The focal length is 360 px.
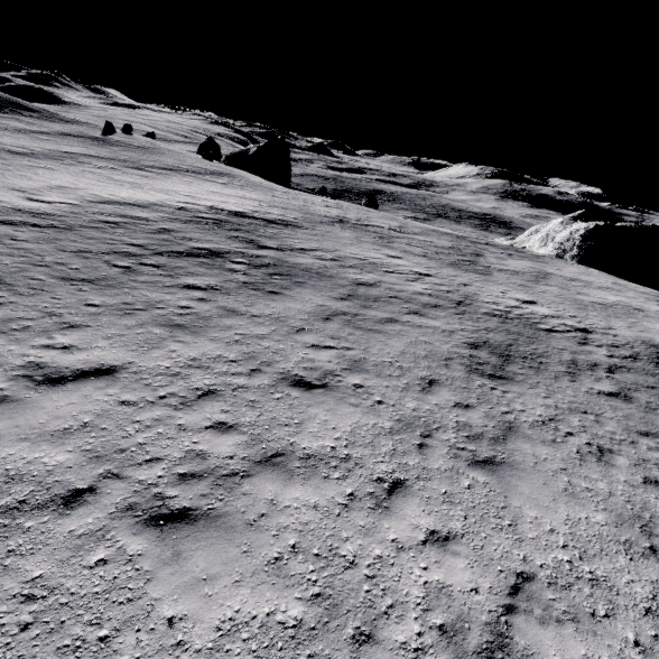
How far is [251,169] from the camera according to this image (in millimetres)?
54632

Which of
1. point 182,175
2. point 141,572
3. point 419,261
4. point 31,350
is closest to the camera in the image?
point 141,572

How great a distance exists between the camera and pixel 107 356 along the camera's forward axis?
792 cm

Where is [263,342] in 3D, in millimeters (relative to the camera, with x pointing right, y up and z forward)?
(-1799, -354, 9872)

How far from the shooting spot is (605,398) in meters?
11.0

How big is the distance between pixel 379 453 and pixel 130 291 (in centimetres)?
882

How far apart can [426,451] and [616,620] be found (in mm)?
3433

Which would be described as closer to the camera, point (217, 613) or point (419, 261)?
point (217, 613)

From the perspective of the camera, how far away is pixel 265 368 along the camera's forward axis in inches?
344

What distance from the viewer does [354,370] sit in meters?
9.51

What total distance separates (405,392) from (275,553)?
5.17m

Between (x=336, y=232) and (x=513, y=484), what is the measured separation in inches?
824

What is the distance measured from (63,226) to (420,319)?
1501cm

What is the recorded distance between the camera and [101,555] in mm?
4368

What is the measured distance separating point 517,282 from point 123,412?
22.4 m

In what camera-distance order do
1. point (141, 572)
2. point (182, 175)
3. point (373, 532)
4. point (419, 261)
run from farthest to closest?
point (182, 175)
point (419, 261)
point (373, 532)
point (141, 572)

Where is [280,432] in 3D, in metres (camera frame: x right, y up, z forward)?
(-0.94, -1.97, 6.89)

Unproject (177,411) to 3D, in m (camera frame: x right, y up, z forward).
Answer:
(-2.89, -1.57, 6.82)

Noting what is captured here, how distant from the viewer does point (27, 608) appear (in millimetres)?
3782

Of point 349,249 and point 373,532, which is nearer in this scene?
point 373,532

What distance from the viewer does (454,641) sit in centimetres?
427

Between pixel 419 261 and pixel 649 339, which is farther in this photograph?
pixel 419 261

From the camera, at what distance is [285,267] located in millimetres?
16056
